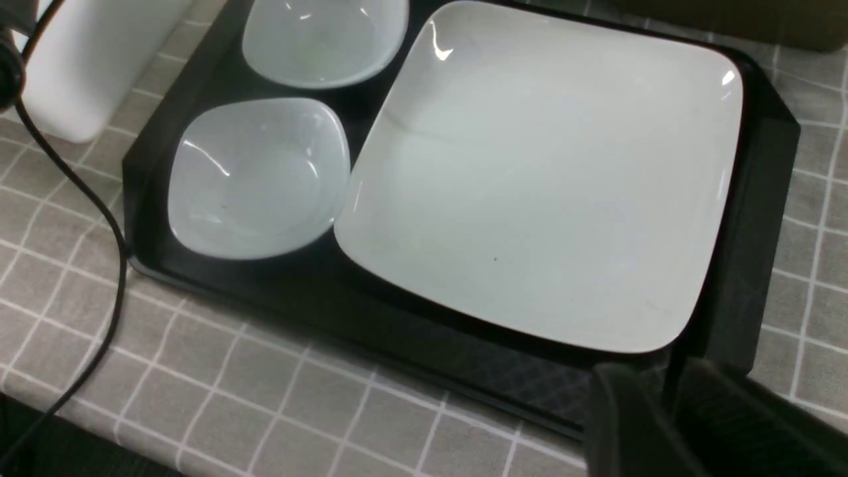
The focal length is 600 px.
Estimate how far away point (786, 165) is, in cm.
37.8
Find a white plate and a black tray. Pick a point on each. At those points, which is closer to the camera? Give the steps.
White plate: pixel (534, 204), depth: about 41.1 cm
Black tray: pixel (507, 368), depth: about 37.1 cm
Depths: 37.1 < 41.1
Closer to the camera: black tray
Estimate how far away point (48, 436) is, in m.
0.401
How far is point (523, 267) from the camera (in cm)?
39.5
